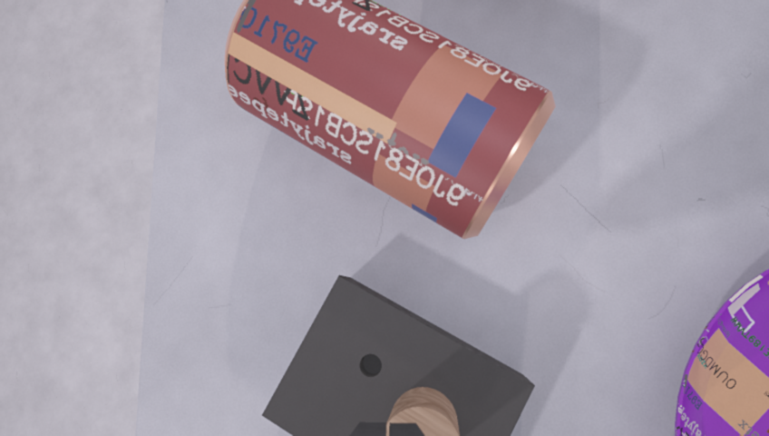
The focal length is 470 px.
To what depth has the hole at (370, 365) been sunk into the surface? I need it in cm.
about 1 cm
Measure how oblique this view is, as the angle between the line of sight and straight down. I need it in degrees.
about 11°
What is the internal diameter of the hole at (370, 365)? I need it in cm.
about 1 cm
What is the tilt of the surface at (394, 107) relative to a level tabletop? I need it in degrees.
about 16°
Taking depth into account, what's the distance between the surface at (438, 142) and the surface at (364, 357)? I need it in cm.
about 10 cm
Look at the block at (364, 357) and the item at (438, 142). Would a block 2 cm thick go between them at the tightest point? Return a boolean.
true
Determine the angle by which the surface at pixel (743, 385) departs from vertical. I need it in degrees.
about 90°
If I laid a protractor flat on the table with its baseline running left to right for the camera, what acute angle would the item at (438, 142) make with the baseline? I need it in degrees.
about 32°
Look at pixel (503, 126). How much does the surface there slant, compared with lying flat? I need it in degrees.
about 5°
